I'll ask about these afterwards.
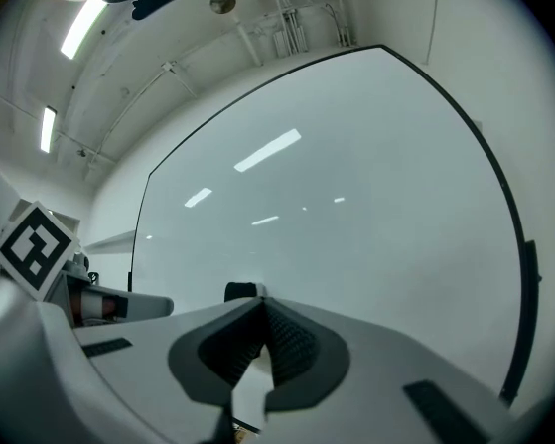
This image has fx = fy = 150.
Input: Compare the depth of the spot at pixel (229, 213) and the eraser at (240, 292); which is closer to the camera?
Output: eraser at (240, 292)
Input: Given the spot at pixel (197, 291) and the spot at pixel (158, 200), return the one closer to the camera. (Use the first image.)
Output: spot at pixel (197, 291)
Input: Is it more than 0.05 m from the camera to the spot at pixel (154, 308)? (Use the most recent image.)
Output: Yes
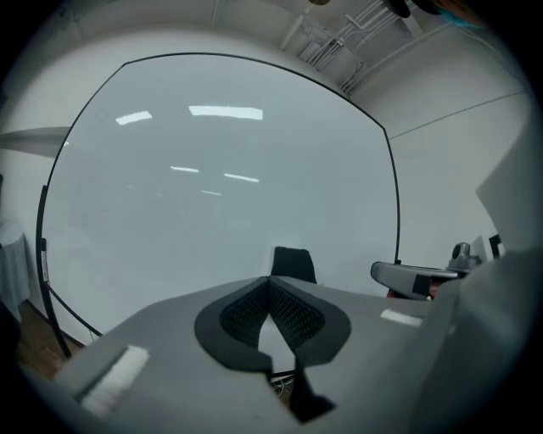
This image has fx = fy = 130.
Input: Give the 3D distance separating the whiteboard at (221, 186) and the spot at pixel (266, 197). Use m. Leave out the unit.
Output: 0.082
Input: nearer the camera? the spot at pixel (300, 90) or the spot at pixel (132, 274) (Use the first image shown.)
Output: spot at pixel (300, 90)
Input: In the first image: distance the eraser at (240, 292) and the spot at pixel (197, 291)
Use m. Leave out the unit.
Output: 0.156
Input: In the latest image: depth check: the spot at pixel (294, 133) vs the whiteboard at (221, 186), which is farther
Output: spot at pixel (294, 133)
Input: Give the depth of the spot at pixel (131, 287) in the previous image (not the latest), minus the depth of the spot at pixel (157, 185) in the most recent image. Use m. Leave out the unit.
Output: 0.323
